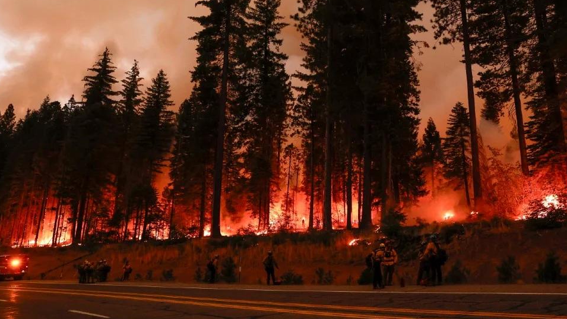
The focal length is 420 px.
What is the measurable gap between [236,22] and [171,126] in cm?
3517

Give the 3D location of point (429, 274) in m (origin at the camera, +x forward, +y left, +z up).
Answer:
(14.66, -5.15, -4.05)

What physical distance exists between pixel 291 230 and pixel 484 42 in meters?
21.5

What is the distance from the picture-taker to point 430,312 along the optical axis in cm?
803

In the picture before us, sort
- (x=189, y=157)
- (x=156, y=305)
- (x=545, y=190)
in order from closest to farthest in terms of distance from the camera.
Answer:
(x=156, y=305)
(x=545, y=190)
(x=189, y=157)

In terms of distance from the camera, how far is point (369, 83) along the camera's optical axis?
25.1 meters

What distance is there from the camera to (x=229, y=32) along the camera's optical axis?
103 feet

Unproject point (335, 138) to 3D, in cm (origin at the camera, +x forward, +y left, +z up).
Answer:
(3772, -477, 192)

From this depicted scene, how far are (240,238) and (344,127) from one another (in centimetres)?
1070

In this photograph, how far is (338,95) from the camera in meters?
27.8

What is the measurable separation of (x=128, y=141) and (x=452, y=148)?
48.2 m

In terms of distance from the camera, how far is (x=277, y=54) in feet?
137

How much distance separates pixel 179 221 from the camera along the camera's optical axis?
57609 millimetres

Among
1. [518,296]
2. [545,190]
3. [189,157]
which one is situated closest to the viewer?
[518,296]

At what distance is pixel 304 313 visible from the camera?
9036mm

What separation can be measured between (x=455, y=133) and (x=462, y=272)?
178 ft

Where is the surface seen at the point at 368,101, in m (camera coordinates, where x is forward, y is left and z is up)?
(27.18, -5.61, 3.86)

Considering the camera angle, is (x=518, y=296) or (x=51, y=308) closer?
(x=518, y=296)

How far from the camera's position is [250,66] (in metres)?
36.6

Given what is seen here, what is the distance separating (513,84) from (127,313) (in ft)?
79.6

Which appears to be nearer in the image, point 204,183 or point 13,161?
point 204,183

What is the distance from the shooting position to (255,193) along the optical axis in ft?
182

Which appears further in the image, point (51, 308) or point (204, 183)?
point (204, 183)
